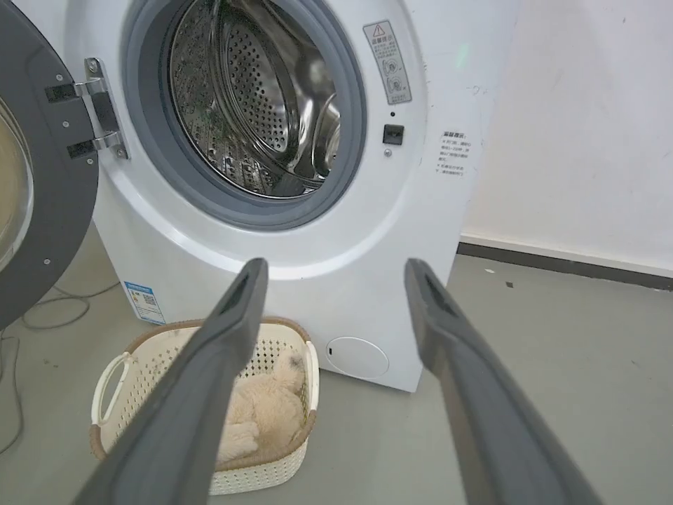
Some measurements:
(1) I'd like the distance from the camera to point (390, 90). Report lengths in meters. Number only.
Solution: 0.370
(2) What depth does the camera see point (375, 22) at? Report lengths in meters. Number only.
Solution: 0.338
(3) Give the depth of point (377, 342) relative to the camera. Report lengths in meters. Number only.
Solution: 0.575
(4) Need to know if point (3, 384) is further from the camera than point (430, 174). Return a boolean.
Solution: True
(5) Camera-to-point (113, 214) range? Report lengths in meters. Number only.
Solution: 0.576
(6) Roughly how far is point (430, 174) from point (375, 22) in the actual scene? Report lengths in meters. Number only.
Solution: 0.166
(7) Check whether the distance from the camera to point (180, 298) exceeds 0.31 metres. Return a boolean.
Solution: True
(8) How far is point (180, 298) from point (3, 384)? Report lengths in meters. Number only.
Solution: 0.402
